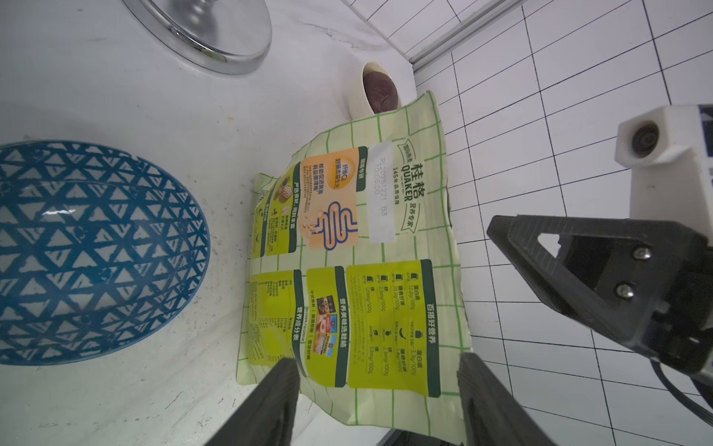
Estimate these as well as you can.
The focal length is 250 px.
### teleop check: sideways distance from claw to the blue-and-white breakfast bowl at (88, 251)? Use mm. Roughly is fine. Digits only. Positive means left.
197

